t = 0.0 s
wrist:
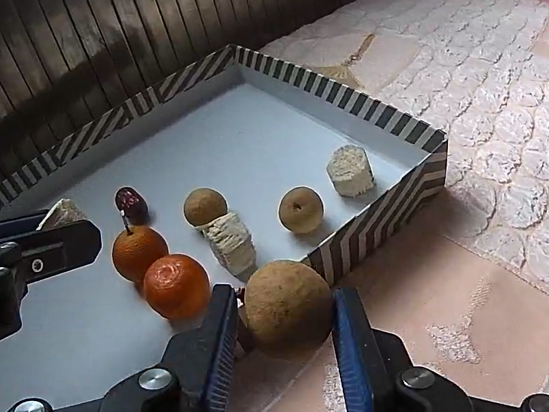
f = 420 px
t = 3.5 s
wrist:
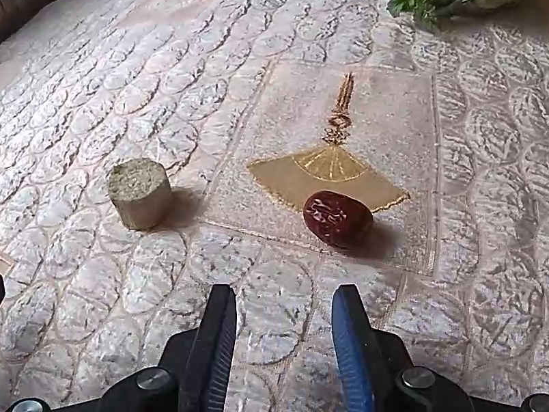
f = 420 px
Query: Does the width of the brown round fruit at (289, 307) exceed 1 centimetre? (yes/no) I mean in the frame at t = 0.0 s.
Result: yes
